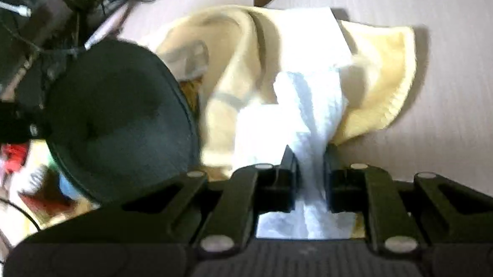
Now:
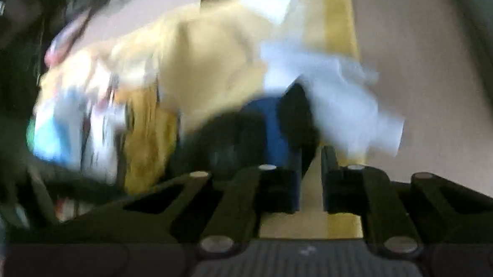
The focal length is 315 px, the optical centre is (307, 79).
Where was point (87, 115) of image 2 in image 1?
hidden
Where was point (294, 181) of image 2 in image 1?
on the gripper
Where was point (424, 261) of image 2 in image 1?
on the gripper
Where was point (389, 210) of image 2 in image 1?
on the gripper
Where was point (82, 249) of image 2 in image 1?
on the gripper
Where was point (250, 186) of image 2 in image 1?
on the gripper
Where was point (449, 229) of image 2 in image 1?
on the gripper
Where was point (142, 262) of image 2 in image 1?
on the gripper
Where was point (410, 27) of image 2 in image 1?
out of view
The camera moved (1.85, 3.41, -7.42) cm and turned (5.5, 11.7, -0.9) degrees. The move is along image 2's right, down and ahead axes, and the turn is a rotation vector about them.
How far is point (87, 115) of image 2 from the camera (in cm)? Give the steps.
Match in image 1: hidden, so can't triangulate
Depth by eye ≈ 31.0 cm
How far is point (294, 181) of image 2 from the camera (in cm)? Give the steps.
Match in image 1: it moves with the camera, so can't triangulate
Depth by eye ≈ 9.5 cm
